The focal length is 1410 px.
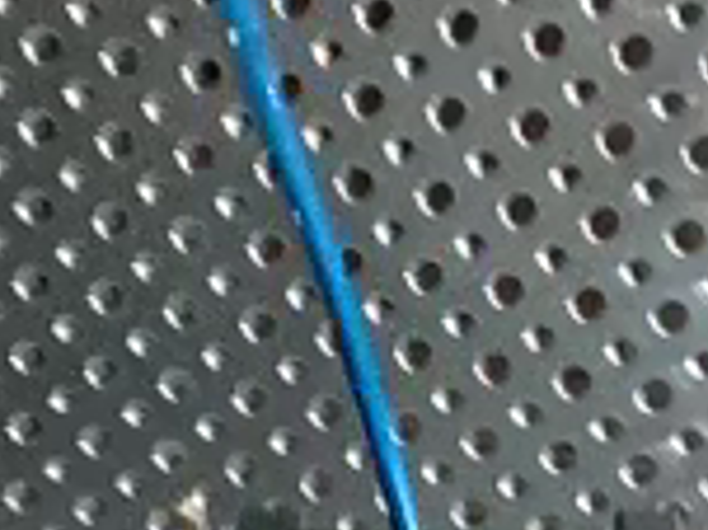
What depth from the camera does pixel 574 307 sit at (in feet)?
1.084

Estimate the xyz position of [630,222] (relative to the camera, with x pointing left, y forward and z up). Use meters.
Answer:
(-0.063, 0.321, 0.010)

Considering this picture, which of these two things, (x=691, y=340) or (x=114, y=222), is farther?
(x=114, y=222)

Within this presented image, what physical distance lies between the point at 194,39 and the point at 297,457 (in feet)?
0.338

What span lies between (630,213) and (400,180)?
54 mm

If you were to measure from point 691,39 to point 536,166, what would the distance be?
0.044 metres

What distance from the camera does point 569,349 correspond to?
0.330 metres

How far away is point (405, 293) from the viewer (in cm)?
33.7

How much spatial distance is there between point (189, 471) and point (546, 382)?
94mm

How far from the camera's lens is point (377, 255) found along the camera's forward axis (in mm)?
337

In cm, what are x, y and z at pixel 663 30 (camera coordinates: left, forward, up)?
(-6.8, 31.2, 5.1)

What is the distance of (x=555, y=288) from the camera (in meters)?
0.328

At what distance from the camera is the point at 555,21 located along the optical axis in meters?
0.317

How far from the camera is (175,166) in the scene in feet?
1.128

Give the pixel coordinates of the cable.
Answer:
(297, 194)

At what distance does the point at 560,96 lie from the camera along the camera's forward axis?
320 mm

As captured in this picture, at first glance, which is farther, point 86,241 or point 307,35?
point 86,241
